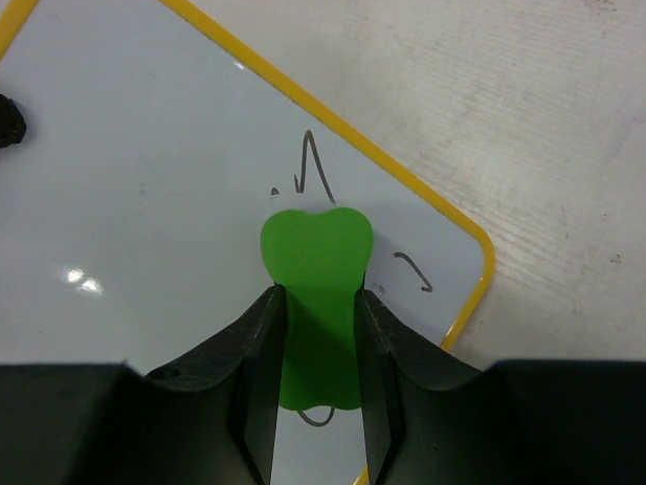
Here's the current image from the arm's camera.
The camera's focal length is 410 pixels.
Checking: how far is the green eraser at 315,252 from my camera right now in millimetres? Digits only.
141
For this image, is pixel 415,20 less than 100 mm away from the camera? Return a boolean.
false
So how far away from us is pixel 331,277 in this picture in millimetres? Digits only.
142
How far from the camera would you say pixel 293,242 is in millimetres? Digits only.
141
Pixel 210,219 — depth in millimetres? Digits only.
155
